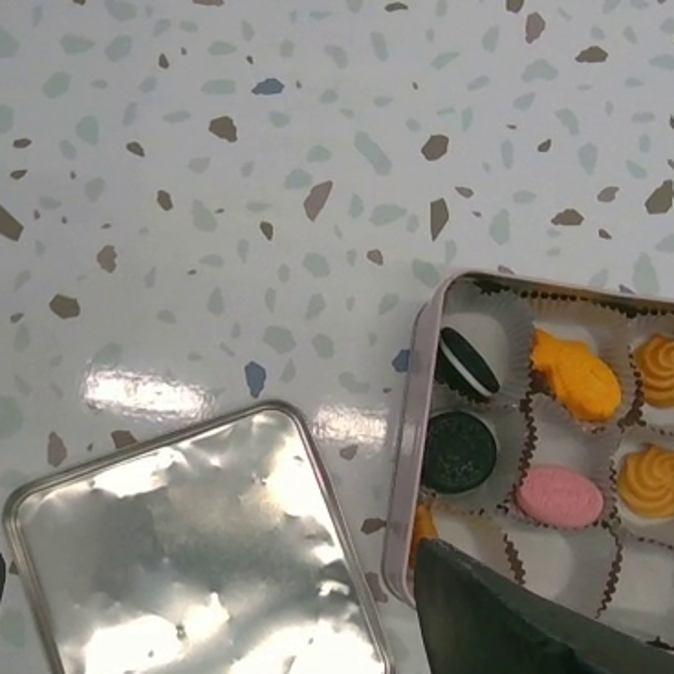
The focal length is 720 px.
Question: Could the gripper sweep through the whole right half of the photo and hit the pink cookie at x=555, y=493?
Answer: yes

Question: Suppose someone at the camera is told the black cookie at x=458, y=447 is rightward of the tin lid. Were they told the truth?
Answer: yes

Question: Suppose the robot is aiming for the black cookie at x=458, y=447 but is positioned above the tin lid by mistake. To fix this, should it move left or right?
Answer: right

Question: If objects in the photo were listed from top to bottom, which of the black cookie at x=458, y=447 or the tin lid would come earlier?
Answer: the black cookie

